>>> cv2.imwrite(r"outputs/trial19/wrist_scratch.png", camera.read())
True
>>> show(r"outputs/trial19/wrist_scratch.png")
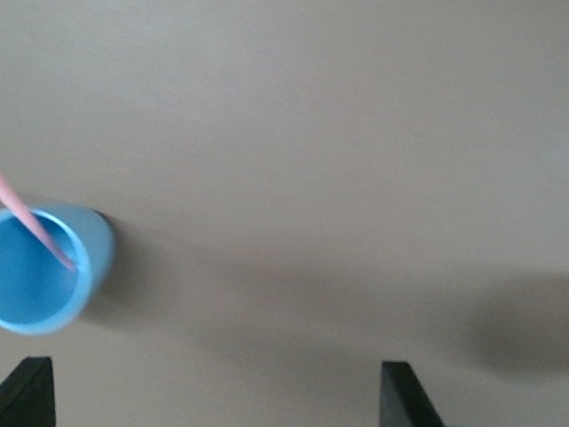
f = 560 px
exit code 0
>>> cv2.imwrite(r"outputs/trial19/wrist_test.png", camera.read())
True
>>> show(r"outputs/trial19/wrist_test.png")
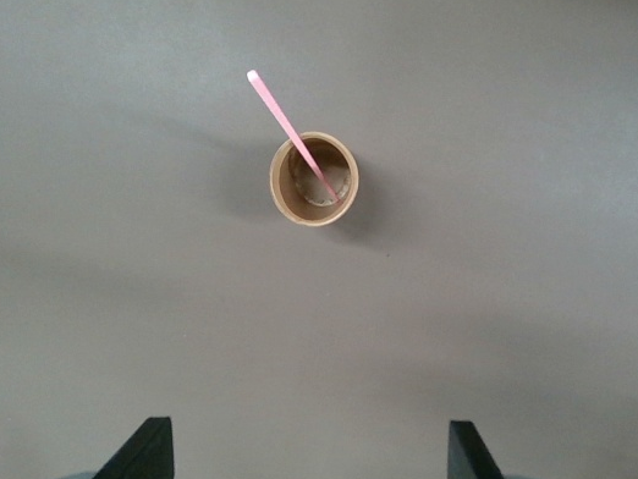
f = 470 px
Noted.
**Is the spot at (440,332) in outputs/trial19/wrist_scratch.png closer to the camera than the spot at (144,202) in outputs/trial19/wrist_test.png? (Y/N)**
Y

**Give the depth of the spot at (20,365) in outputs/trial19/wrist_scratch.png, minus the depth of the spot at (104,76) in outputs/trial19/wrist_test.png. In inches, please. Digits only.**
-16.2

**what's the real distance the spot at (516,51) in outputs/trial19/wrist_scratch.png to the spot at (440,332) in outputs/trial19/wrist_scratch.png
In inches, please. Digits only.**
9.2

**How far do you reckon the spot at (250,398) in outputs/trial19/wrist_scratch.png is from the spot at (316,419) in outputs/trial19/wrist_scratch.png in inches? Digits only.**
2.3

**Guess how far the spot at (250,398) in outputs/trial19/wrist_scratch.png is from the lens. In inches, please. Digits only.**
18.6

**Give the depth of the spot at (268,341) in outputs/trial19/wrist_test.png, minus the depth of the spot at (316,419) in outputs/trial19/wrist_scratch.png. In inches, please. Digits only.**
4.3

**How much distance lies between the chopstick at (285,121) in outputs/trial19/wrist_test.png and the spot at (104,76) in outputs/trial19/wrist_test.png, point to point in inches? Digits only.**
11.3

